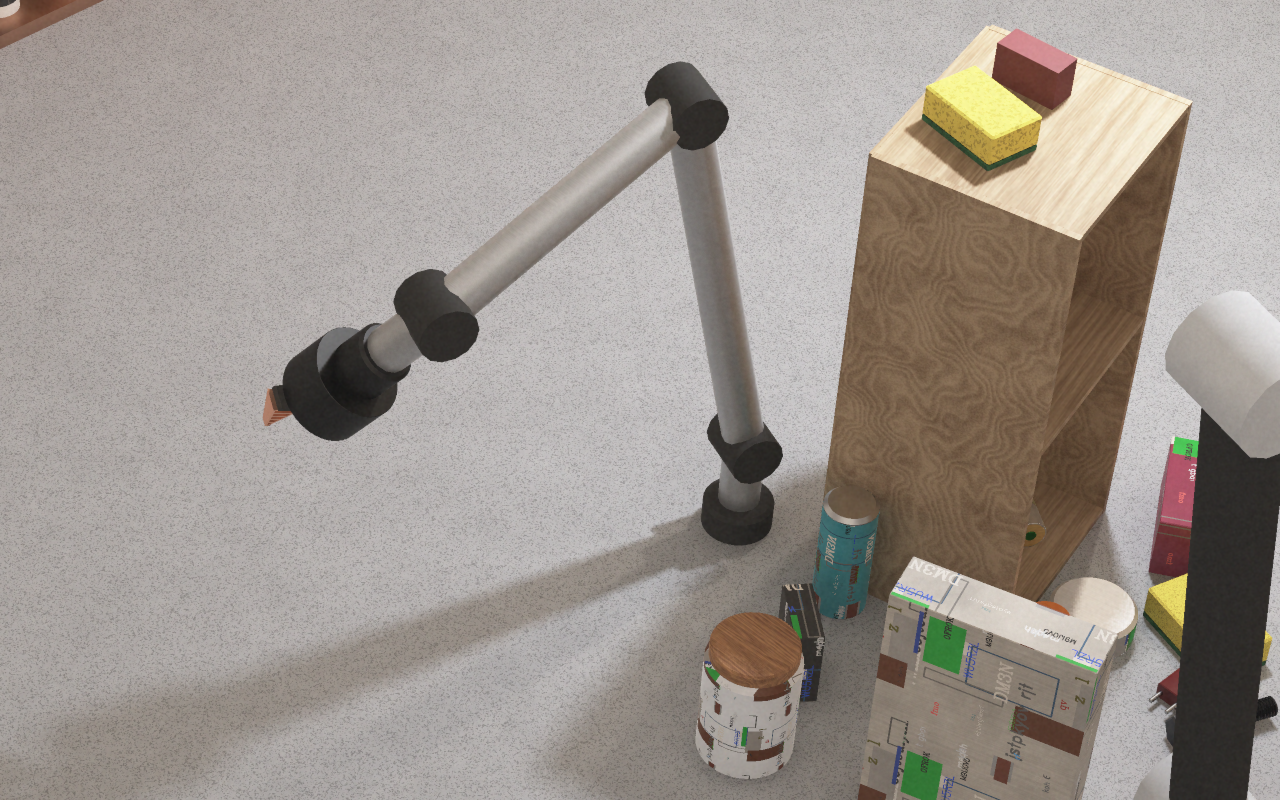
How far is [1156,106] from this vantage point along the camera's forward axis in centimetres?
290.1

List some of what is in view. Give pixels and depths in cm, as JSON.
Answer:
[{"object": "jar", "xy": [749, 695], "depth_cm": 287.8}, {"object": "can", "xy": [845, 551], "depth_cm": 304.8}]

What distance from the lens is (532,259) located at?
8.947ft

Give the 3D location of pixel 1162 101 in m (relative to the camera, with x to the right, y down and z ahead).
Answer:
(0.464, -0.265, 2.907)

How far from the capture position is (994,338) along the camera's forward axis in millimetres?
2868

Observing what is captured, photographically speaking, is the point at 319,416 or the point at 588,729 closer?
the point at 319,416

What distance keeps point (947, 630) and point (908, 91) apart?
45.30 inches

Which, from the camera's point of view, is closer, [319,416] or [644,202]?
[319,416]

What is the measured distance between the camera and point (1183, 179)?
3653 millimetres

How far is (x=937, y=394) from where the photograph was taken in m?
2.943

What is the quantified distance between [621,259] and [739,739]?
740mm

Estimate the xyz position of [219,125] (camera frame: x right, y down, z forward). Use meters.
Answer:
(-0.466, -0.304, 3.625)

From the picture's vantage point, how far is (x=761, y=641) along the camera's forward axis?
2.900 m

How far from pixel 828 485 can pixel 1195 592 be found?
24.17 inches

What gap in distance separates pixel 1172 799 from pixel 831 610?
1.552ft

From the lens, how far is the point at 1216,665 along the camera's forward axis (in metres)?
2.569

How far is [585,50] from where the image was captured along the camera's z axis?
148.35 inches
